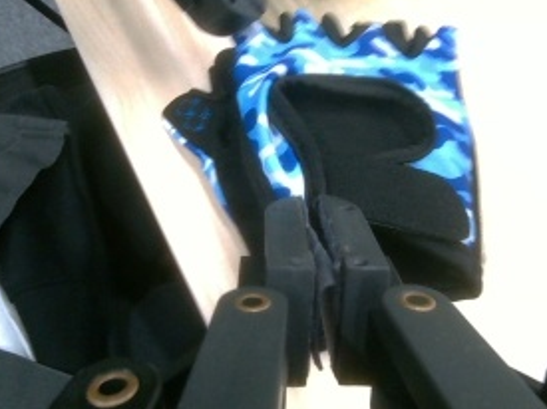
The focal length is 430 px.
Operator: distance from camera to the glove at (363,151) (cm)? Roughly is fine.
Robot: The camera is 12 cm from the glove at (363,151).
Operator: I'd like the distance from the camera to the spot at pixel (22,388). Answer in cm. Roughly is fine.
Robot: It's about 21 cm away.
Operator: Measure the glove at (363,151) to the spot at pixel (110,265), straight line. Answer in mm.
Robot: About 199 mm apart.
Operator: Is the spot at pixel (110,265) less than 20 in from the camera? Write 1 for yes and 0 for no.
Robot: 1
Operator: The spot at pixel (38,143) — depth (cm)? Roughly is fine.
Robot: That's 29 cm.
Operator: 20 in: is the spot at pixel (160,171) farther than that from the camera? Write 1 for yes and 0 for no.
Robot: 0
